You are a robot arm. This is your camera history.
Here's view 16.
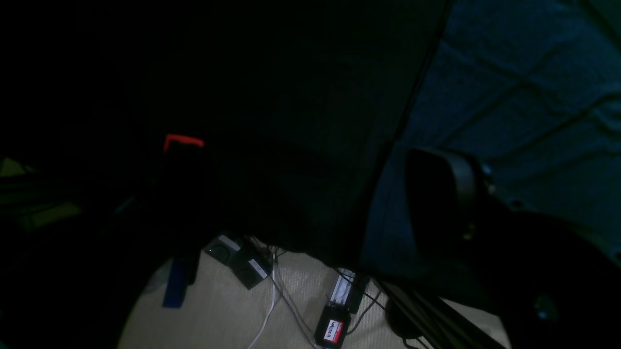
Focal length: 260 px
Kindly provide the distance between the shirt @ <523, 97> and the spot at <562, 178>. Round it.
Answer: 10 centimetres
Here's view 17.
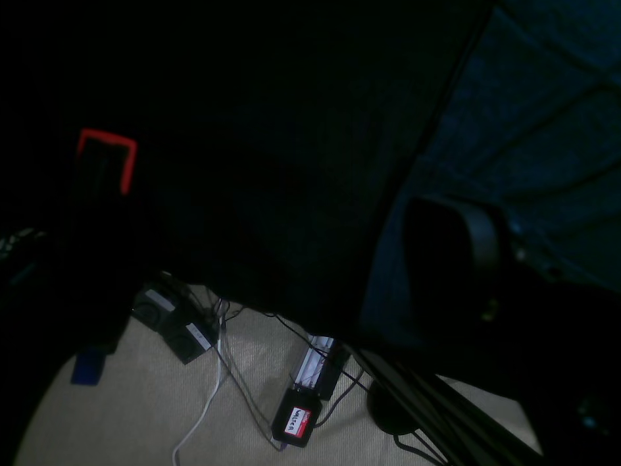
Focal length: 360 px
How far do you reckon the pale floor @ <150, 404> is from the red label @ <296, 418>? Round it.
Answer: 39 centimetres
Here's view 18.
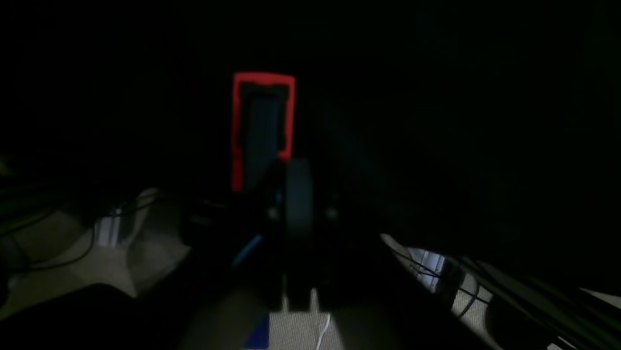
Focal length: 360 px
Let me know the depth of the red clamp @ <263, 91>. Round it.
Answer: 16 centimetres
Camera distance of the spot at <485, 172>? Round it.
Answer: 18 centimetres
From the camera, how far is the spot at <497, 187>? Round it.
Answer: 18 centimetres
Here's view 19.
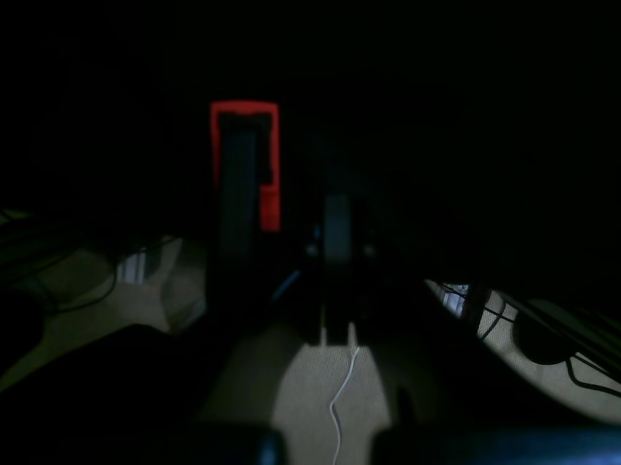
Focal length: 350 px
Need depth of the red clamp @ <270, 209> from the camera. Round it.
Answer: 16 centimetres
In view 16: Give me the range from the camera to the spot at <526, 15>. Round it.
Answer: 28 centimetres
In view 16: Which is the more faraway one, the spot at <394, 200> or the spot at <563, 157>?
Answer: the spot at <563, 157>
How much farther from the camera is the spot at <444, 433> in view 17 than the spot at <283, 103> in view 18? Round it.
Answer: 31 centimetres
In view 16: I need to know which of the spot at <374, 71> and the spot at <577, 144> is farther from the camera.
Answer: the spot at <577, 144>
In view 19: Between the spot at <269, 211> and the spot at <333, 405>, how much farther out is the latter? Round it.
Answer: 87 centimetres
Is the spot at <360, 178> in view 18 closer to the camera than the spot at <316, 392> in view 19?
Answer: yes
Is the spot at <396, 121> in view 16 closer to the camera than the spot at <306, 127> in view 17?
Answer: no
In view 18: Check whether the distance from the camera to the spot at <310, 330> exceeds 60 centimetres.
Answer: yes
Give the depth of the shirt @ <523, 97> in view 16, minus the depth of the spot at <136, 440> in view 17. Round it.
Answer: -64 centimetres
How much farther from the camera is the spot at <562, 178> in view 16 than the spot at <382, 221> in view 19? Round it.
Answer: 12 centimetres
